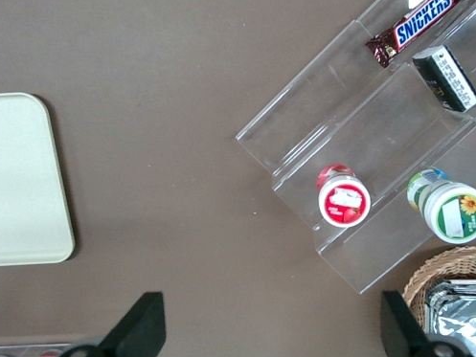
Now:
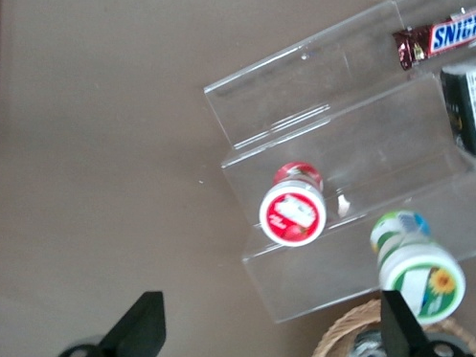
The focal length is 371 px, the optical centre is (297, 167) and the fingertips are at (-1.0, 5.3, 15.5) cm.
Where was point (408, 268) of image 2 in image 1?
[442, 203]
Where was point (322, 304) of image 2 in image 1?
[390, 267]
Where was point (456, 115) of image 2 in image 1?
[436, 86]
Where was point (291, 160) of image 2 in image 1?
[324, 167]
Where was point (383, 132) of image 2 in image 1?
[387, 119]
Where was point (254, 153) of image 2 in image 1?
[295, 171]
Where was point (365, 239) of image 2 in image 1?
[404, 202]
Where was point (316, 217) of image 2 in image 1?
[362, 197]
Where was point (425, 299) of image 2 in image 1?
[463, 221]
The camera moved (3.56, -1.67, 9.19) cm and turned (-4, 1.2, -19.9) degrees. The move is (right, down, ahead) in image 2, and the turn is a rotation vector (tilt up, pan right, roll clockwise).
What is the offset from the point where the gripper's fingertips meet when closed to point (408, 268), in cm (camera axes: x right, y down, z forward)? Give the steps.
Match in image 1: (442, 203)
Lens distortion: small
Without the rotation = (442, 203) rotated by (4, -1.2, 19.9) degrees = (416, 222)
Shift in y = 222 − 268 = -46 px
Pixels from centre = 222 − 167 = 55 px
Depth = (focal length × move down − pixels from centre × move ahead) ÷ shift = (371 × (-1.67) − 55 × 9.19) ÷ (-46) = (-619.57 − 505.45) ÷ (-46) = -1125.02 ÷ (-46) = 24.5 cm
Right of the camera = (x − centre x) × depth ÷ focal length = (408 − 297) × 24.5 ÷ 371 = 7.3 cm
Down from the camera = (y − centre y) × depth ÷ focal length = (268 − 167) × 24.5 ÷ 371 = 6.7 cm
Offset = (right, down, depth) − fingertips = (7.3, 6.7, 24.5) − (-1.0, 5.3, 15.5) = (8.3, 1.4, 9.0) cm
Between the fingers? no
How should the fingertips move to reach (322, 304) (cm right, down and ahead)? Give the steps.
Match in image 1: (390, 267)
Lens distortion: small
Without the rotation = (390, 267) rotated by (4, -1.2, 19.9) degrees = (346, 263)
Shift in y = 263 − 304 = -41 px
Pixels from centre = 263 − 167 = 96 px
Depth = (focal length × move down − pixels from centre × move ahead) ÷ shift = (371 × (-1.67) − 96 × 9.19) ÷ (-41) = (-619.57 − 882.24) ÷ (-41) = -1501.81 ÷ (-41) = 36.6 cm
Right of the camera ≈ 2.5 cm
Down from the camera ≈ 13.7 cm
Offset = (right, down, depth) − fingertips = (2.5, 13.7, 36.6) − (-1.0, 5.3, 15.5) = (3.5, 8.4, 21.1) cm
Between the fingers? no
